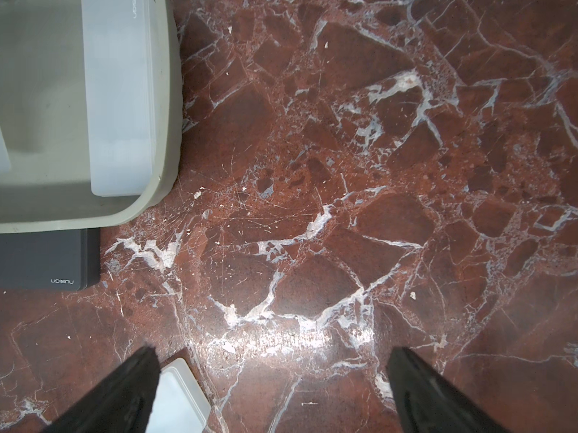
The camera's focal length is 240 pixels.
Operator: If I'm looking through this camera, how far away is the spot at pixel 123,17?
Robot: About 23.1 centimeters.
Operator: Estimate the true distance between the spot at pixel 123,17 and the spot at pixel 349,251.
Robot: About 31.5 centimeters.
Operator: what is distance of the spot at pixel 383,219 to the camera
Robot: About 25.3 centimeters.
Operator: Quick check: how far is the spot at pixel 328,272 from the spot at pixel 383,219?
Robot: About 7.5 centimeters.
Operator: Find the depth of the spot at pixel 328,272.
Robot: About 25.6 centimeters.
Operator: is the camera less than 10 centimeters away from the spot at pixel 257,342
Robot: No.
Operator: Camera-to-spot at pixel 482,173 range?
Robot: About 24.8 centimeters.
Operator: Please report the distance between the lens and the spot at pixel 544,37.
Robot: About 24.4 centimeters.
